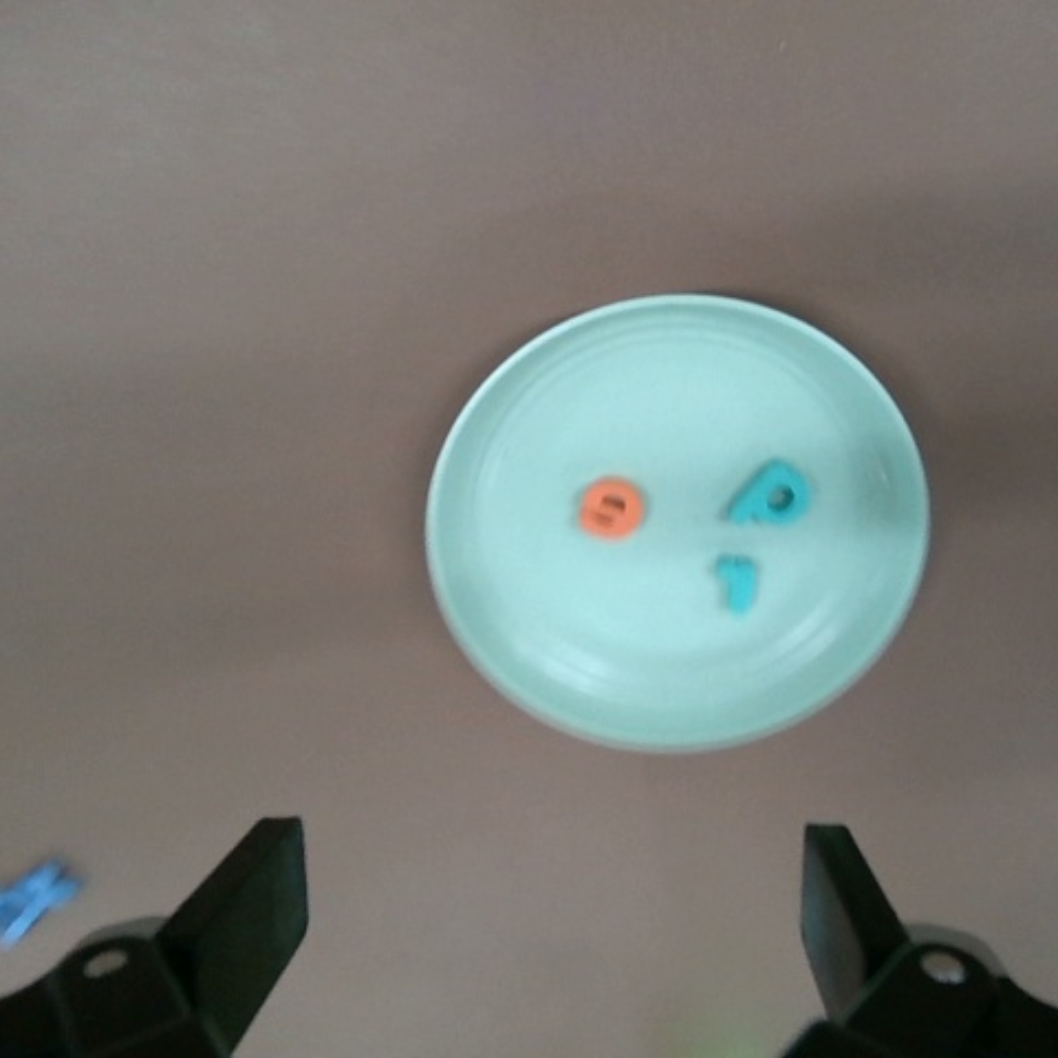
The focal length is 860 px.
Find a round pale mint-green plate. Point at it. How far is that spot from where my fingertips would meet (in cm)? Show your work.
Where the fingertips would meet: at (562, 843), depth ≈ 16.4 cm
Round pale mint-green plate: at (673, 395), depth ≈ 33.6 cm
Ahead = object depth − fingertip depth = 33.6 − 16.4 = 17.2 cm
Right of the fingertips ≈ 3.2 cm
Down from the fingertips ≈ -11.4 cm
Straight-line distance = √(ahead² + right² + down²) = √(17.2² + 3.2² + (-11.4)²) = 20.9 cm
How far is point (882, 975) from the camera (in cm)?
10.5
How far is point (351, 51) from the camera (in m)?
0.292
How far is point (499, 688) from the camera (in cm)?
40.5
